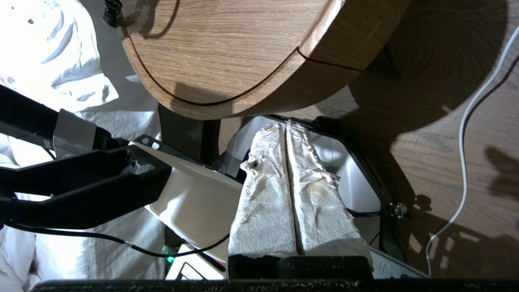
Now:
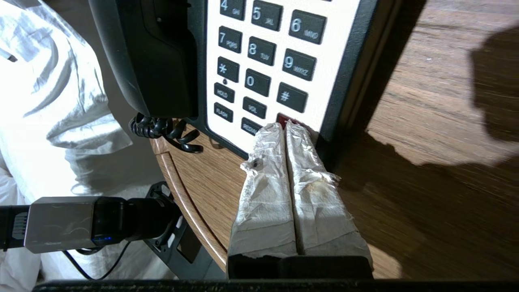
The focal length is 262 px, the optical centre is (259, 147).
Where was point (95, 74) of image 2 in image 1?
[91, 38]
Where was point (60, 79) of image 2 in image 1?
[64, 38]
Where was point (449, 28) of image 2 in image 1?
out of view
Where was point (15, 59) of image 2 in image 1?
[32, 22]
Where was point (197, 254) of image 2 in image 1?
[166, 176]
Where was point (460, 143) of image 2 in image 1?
out of view
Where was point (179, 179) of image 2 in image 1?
[137, 53]
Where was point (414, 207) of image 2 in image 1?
out of view
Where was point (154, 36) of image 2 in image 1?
out of view
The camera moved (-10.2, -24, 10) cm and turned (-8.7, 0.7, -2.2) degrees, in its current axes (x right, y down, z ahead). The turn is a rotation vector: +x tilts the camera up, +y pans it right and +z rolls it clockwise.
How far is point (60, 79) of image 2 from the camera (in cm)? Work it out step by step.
Same point in image 1: (64, 38)
Lens distortion: small
Without the rotation = (64, 38) rotated by (8.7, -0.7, 2.2) degrees = (48, -22)
Disparity in y = -22 - 79 = -101 px
Pixels from centre = -22 - 147 = -169 px
Depth = (focal length * move down - pixels from centre * move ahead) / disparity = (262 * (-24) - (-169) * 10) / (-101) = (-6288 - (-1690)) / (-101) = -4598 / (-101) = 45.5 cm
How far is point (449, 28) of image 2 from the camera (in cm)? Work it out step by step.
Same point in image 1: out of view, so can't triangulate
Depth by eye ≈ 9.8 cm
